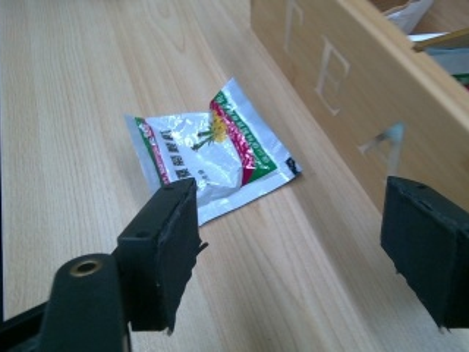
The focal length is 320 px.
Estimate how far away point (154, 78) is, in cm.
22.0
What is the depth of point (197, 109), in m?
0.20
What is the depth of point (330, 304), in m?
0.14
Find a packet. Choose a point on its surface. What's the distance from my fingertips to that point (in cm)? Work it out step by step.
Where the fingertips would meet: pixel (288, 194), depth ≈ 11.2 cm
Packet: pixel (217, 145), depth ≈ 18.2 cm
Ahead = object depth - fingertip depth = 18.2 - 11.2 = 7.0 cm
Right of the fingertips ≈ -3.5 cm
Down from the fingertips ≈ -2.4 cm
Straight-line distance = sqrt(ahead^2 + right^2 + down^2) = sqrt(7.0^2 + (-3.5)^2 + (-2.4)^2) = 8.2 cm
